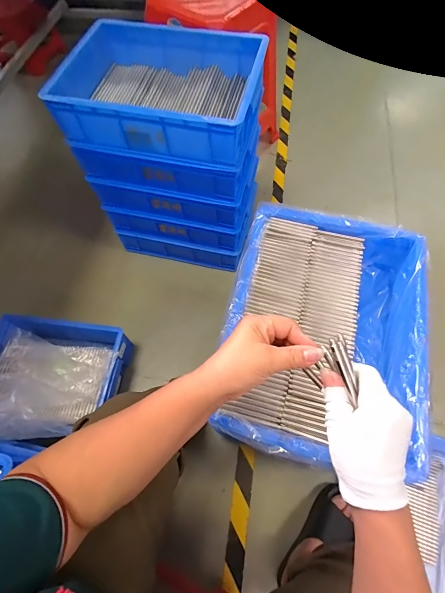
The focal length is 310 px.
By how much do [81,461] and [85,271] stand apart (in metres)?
1.003

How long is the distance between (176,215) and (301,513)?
0.807m

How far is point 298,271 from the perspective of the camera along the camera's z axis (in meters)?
0.558

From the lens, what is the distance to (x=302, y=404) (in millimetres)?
453

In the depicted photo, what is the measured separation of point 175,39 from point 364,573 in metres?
1.040

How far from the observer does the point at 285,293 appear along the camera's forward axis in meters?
0.538

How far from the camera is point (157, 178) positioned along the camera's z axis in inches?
29.44

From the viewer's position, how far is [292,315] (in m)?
0.526

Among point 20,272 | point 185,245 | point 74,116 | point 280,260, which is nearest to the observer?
point 280,260

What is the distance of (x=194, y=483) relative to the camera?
763 mm

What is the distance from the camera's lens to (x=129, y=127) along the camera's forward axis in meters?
0.625

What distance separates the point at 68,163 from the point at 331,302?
1.056 meters

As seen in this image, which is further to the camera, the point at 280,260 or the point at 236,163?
the point at 236,163

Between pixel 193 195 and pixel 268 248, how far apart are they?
0.305m

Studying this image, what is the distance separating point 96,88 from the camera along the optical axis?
2.368 ft

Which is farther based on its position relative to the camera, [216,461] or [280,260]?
[216,461]

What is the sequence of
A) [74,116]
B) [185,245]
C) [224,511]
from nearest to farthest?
[74,116] < [224,511] < [185,245]

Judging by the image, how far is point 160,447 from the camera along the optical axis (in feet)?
1.012

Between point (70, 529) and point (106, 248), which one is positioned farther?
point (106, 248)

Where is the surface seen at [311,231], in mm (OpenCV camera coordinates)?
(171, -125, 596)

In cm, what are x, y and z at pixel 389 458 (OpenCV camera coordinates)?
(14.3, 13.9, 26.7)

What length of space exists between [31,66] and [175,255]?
120.6 cm

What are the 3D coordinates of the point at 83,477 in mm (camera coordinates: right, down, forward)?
(-127, 165, 283)
